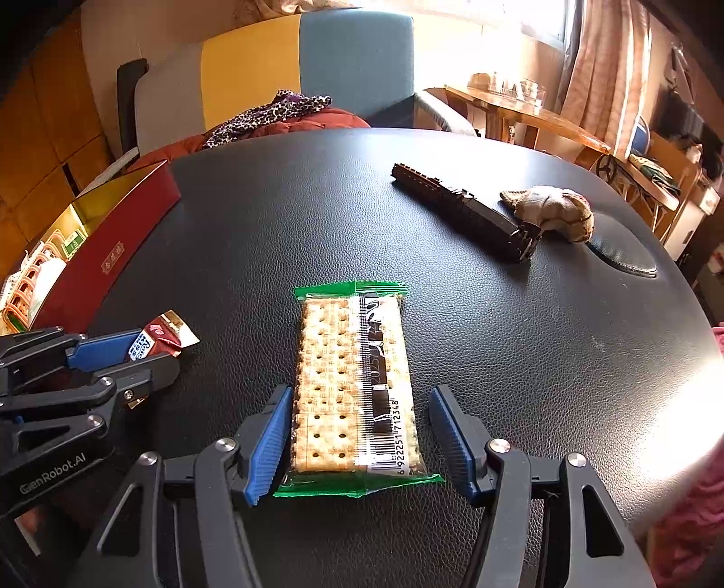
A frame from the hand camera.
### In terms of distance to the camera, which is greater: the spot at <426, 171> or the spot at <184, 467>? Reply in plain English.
Of the spot at <426, 171> and the spot at <184, 467>, the one farther from the camera is the spot at <426, 171>.

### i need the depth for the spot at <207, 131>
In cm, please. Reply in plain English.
From the look of it, the spot at <207, 131> is 72.5 centimeters from the camera.

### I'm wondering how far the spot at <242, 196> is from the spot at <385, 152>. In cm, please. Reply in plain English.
distance from the spot at <385, 152> to the spot at <242, 196> is roughly 18.5 centimeters

